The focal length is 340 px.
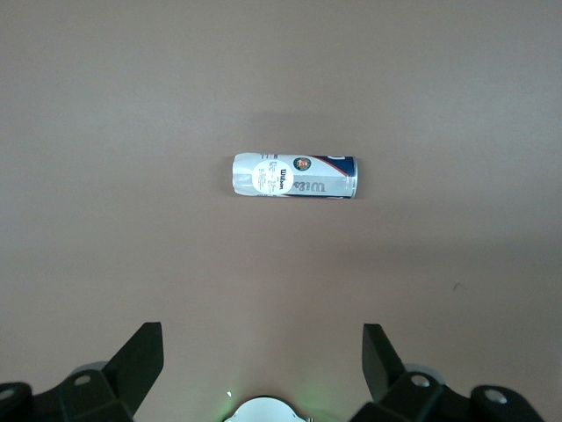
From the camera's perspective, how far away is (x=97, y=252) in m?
0.674

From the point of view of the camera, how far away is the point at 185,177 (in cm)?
64.7

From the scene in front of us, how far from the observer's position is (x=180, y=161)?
64.2cm

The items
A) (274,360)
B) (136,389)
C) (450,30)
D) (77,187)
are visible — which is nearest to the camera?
(136,389)

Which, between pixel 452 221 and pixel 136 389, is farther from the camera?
pixel 452 221

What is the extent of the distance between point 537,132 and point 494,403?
0.709 metres

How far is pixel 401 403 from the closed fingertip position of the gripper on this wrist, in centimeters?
8.3

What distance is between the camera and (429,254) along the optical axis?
0.672 m

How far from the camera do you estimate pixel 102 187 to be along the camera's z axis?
651 millimetres

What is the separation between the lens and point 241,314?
69.6cm

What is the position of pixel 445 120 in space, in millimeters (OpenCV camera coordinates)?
(300, -174, 626)

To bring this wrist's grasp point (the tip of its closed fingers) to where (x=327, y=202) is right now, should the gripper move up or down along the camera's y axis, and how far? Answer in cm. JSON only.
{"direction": "up", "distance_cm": 8.6}

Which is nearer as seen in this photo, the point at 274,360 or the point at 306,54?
the point at 306,54

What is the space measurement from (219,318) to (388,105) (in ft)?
1.741

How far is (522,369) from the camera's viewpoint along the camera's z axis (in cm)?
71.4

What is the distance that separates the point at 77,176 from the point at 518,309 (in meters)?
0.917

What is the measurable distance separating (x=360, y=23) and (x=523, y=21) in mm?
287

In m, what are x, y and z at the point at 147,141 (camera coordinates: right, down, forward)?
(-0.256, -0.136, 0.636)

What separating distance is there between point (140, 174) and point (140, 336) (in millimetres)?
569

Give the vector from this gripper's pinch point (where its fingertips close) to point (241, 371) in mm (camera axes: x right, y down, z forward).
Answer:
(-80, 270, 555)

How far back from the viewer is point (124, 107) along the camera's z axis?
0.625 meters

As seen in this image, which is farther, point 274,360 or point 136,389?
point 274,360

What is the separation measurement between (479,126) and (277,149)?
1.240 ft

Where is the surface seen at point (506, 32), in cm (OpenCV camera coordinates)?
(39.4, -32.4, 59.9)

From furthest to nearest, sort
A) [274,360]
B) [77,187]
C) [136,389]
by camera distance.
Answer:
[274,360]
[77,187]
[136,389]

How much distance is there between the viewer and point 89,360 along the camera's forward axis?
2.348 feet

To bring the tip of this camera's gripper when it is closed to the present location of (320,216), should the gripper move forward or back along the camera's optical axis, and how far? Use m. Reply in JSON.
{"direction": "forward", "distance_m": 0.495}
